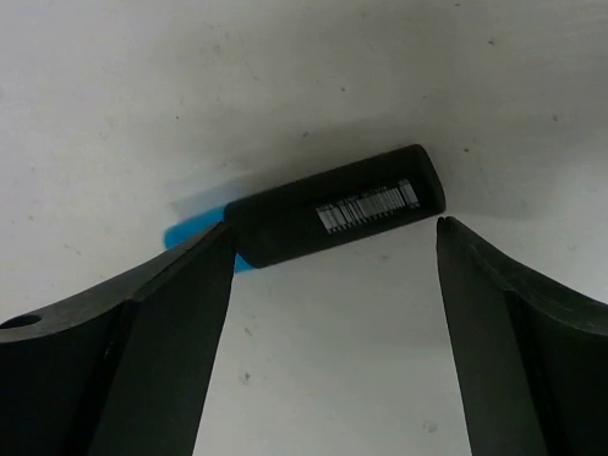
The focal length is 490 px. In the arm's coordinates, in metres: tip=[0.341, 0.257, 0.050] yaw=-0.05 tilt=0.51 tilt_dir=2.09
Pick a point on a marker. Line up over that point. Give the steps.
Marker: at (332, 205)
Where the gripper would land: (343, 215)
Offset right in the picture ≈ -0.004 m
Offset up in the picture ≈ 0.003 m
Picture right, in the arm's axes = (cos(yaw), sin(yaw)) = (cos(-0.05), sin(-0.05)) = (0.999, -0.050)
Picture up, in the arm's axes = (-sin(yaw), cos(yaw)) = (0.050, 0.999)
Move = offset right · picture right + offset up · picture up = -0.004 · (0.999, -0.050) + 0.003 · (0.050, 0.999) = (-0.004, 0.003) m
New position = tip + move = (0.341, 0.257) + (-0.004, 0.003) = (0.337, 0.260) m
Length of the move = √((-0.004)² + 0.003²) = 0.005 m
Already lined up (within 0.02 m)? 0.005 < 0.02, so yes
